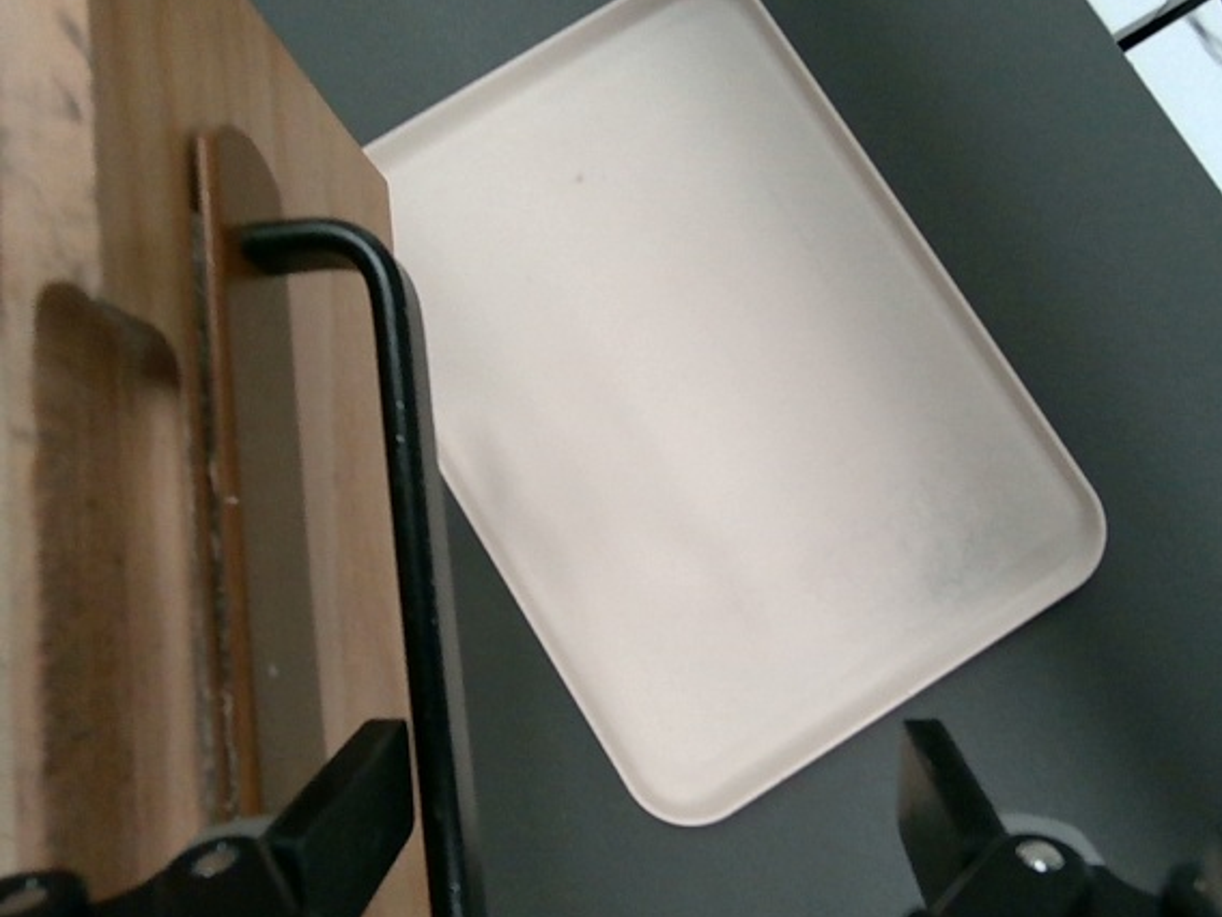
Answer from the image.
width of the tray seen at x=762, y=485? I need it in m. 0.267 m.
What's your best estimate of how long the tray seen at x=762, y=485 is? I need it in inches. 15.0 in.
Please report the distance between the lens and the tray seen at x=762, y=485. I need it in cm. 41.3 cm.
